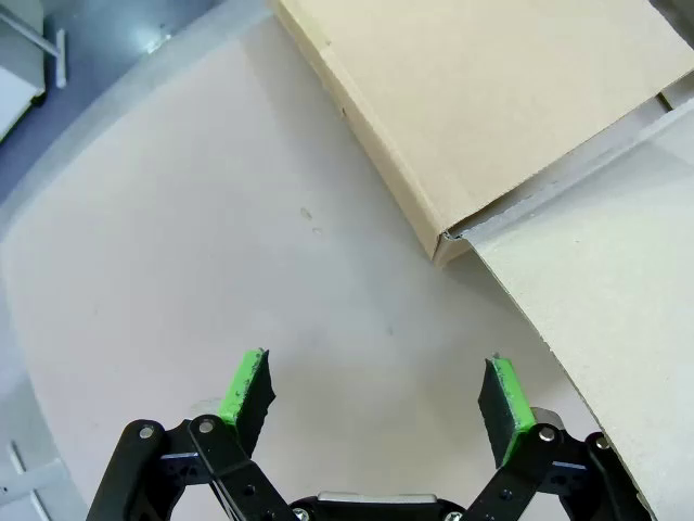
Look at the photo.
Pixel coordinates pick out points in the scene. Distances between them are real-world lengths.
[INFO] point x=310, y=406 → point x=583, y=275 length: 18.3 centimetres
[INFO] distance camera to point x=89, y=182: 28.7 centimetres
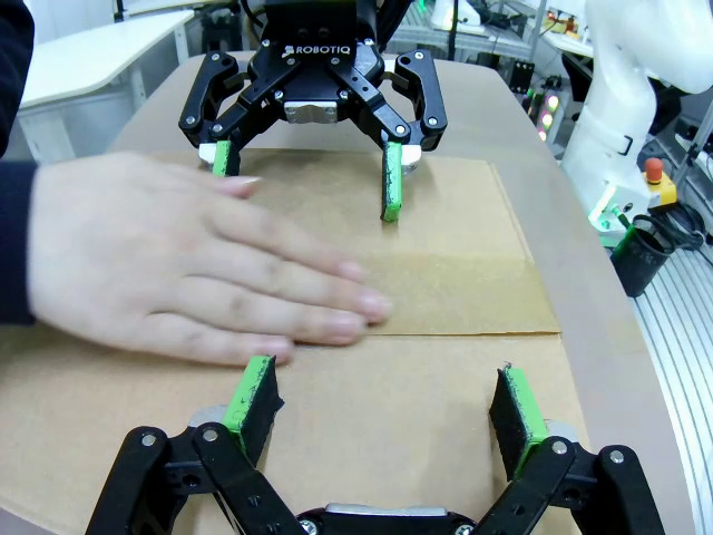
[INFO] point x=397, y=299 → point x=421, y=135 length: 9.4 centimetres
[INFO] distance camera to point x=439, y=502: 12.9 centimetres
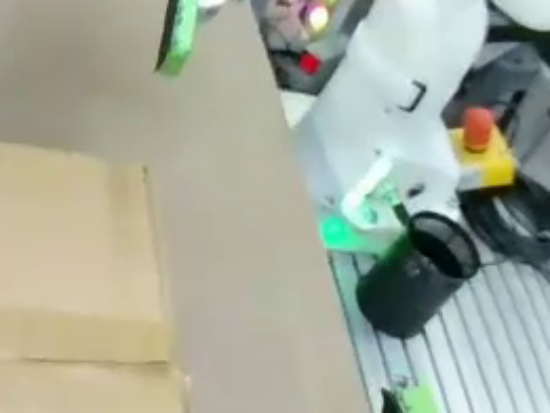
[INFO] point x=363, y=350 → point x=211, y=213 length: 24.8 centimetres
[INFO] distance camera to point x=296, y=382: 46.8 centimetres
